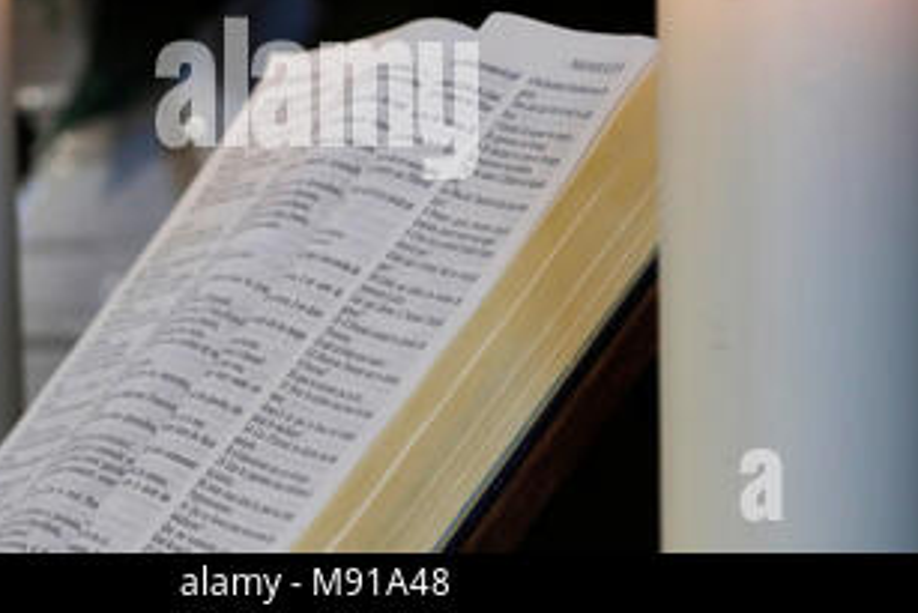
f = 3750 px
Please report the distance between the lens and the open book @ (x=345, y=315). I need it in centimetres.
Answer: The depth is 103.0 centimetres.
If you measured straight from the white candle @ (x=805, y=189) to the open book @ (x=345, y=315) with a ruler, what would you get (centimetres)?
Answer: Close to 15.6 centimetres.
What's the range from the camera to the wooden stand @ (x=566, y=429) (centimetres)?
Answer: I'd say 99.1 centimetres.
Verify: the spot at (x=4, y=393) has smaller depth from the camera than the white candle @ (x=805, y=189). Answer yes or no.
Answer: No.
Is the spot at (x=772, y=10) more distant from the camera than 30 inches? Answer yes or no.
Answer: Yes.
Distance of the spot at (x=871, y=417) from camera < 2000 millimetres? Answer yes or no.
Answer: Yes.
